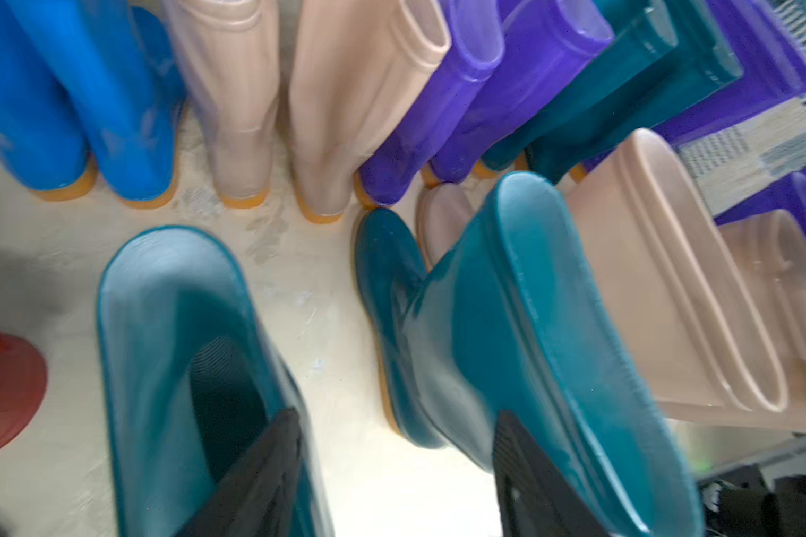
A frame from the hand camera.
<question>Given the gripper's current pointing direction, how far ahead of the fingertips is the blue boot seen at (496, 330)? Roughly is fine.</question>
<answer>8 cm ahead.</answer>
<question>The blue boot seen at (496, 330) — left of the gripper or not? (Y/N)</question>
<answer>N.</answer>
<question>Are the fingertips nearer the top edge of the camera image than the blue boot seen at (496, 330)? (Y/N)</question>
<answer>N.</answer>
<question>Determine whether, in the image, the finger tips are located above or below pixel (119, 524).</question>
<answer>In the image, the finger tips are above pixel (119, 524).</answer>
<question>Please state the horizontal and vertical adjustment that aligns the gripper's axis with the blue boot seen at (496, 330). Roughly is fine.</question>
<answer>It's 5 cm right and 4 cm down in the gripper's frame.</answer>
